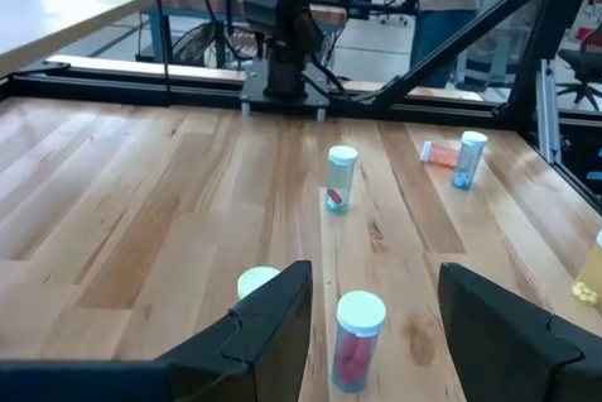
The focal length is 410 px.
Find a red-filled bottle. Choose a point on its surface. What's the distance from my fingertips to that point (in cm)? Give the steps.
Where the fingertips would meet: at (384, 282), depth ≈ 11.0 cm
Red-filled bottle: at (357, 341), depth ≈ 21.8 cm
Ahead = object depth − fingertip depth = 21.8 − 11.0 = 10.8 cm
Right of the fingertips ≈ -0.4 cm
Down from the fingertips ≈ 5.1 cm
Straight-line distance = √(ahead² + right² + down²) = √(10.8² + (-0.4)² + 5.1²) = 12.0 cm
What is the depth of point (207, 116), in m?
0.55
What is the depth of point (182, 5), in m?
1.40
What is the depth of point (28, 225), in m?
0.33
